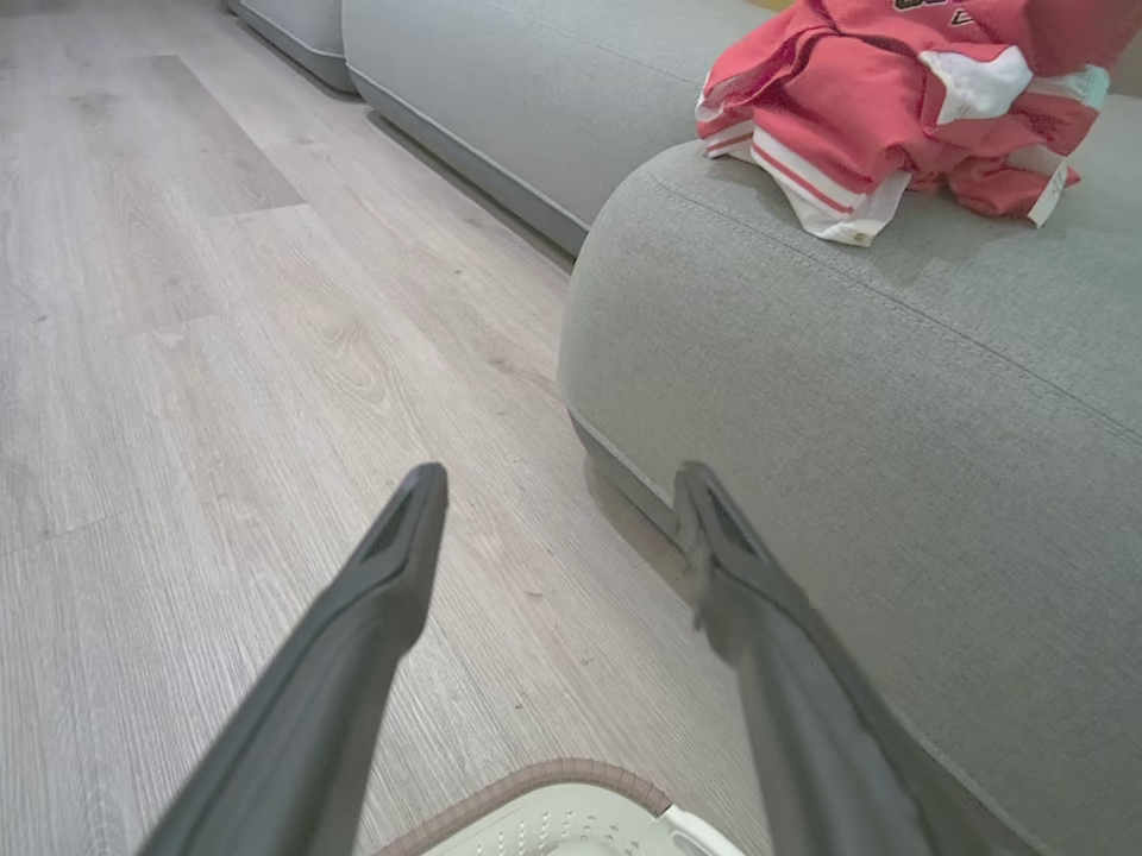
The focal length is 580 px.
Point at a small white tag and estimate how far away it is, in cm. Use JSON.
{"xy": [1049, 197], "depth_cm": 34.2}
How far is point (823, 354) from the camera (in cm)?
34.1
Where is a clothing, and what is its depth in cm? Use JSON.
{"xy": [866, 118], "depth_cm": 31.2}
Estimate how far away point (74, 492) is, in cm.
56.7
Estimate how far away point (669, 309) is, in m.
0.42
